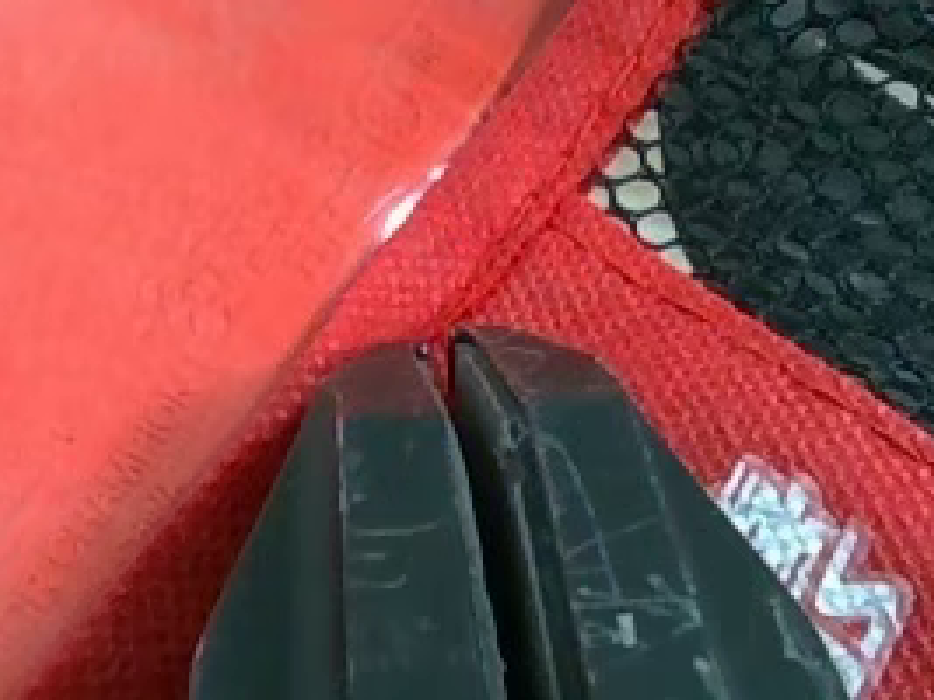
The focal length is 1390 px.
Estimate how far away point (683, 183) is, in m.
0.123
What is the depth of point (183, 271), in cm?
11.2
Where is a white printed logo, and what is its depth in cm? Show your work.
Pixel: (855, 607)
Edge pixels: (756, 460), (887, 654)
Size in the image = √((887 − 756)² + (654 − 460)²) = 234 px
Real size ≈ 1.7 cm
Distance from the camera = focal length × real size / size in the image = 1390 × 1.7 / 234 = 10.1 cm
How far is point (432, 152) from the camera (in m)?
0.123
